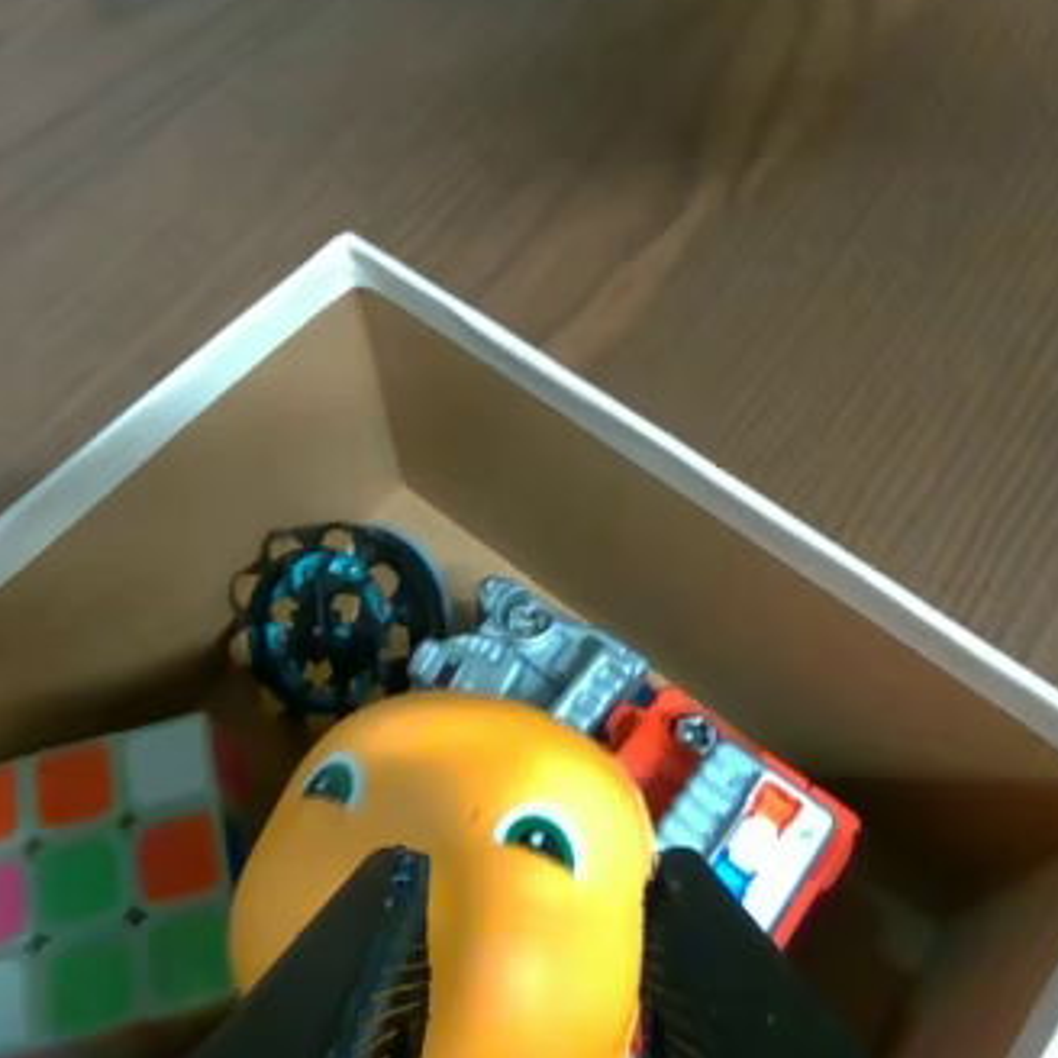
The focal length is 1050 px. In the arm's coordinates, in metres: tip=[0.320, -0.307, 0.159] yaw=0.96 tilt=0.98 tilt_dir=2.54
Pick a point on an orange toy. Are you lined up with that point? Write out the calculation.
Orange toy: at (456, 775)
Going straight down, the gripper lands at: (512, 943)
Gap right in the picture ≈ -0.007 m
Gap up in the picture ≈ 0.019 m
Picture right, in the arm's axes = (cos(yaw), sin(yaw)) = (cos(0.96), sin(0.96)) = (0.574, 0.819)
Picture up, in the arm's axes = (-sin(yaw), cos(yaw)) = (-0.819, 0.574)
Move = gap right · picture right + gap up · picture up = -0.007 · (0.574, 0.819) + 0.019 · (-0.819, 0.574) = (-0.020, 0.005) m
Goal = tip + move = (0.320, -0.307) + (-0.020, 0.005) = (0.300, -0.302) m
Length of the move = √((-0.020)² + 0.005²) = 0.021 m
Lined up (within 0.02 m)? 0.021 ≥ 0.02, so no
